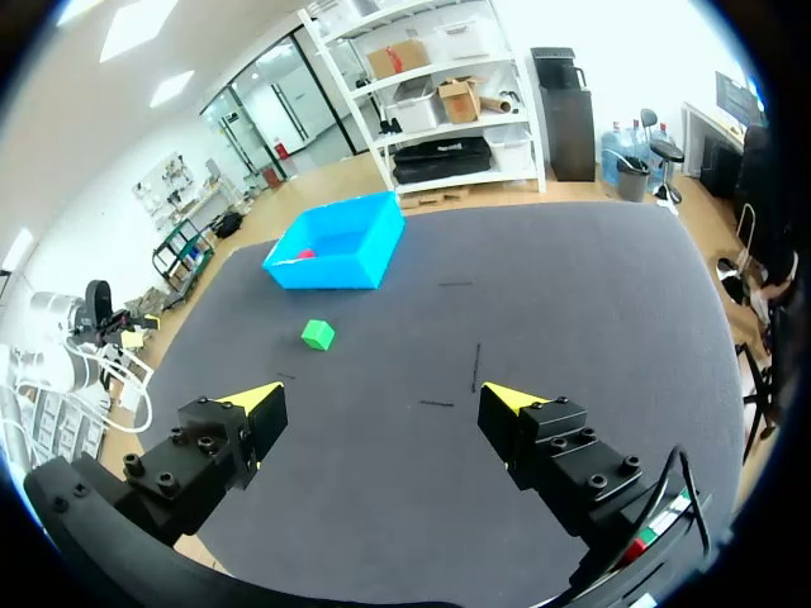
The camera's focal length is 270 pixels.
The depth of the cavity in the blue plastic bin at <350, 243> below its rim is 7.0 cm.
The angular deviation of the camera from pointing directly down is 43 deg.
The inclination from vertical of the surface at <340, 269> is 3 deg.
